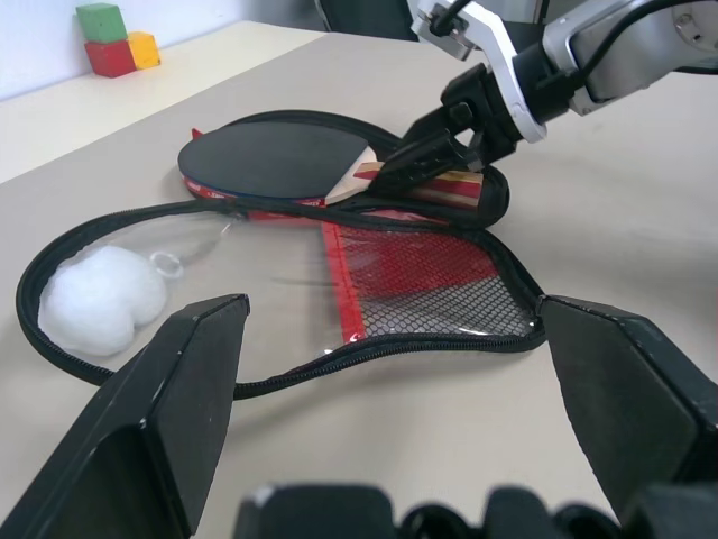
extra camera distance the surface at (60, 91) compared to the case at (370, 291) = 311 millimetres
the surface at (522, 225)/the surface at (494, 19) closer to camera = the surface at (494, 19)
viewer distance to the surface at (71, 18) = 581 millimetres
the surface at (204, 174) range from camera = 349 millimetres
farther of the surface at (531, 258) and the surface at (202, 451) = the surface at (531, 258)
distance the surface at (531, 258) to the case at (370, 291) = 115 millimetres
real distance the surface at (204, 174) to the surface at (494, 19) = 232 millimetres
